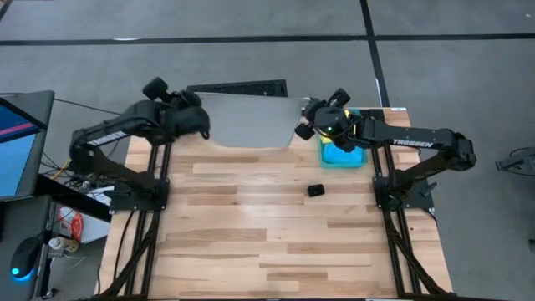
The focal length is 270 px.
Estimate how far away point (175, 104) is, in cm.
67.7
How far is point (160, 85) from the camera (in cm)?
67.4
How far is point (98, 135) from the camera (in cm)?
60.4
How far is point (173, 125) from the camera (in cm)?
60.7
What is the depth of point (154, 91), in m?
0.677
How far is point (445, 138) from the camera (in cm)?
63.8
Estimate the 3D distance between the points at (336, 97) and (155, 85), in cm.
48.5
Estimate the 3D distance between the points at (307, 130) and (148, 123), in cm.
43.9
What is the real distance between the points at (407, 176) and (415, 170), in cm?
3.7
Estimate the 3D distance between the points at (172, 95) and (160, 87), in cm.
5.2
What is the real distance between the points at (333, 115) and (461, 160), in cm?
33.1
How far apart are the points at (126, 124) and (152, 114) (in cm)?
6.4
